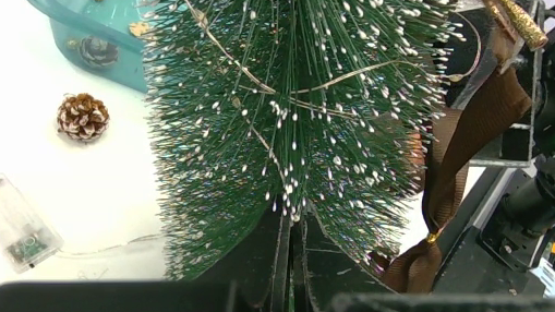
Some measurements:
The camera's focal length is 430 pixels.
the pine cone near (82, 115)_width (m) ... 0.042
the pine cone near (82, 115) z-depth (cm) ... 37.7
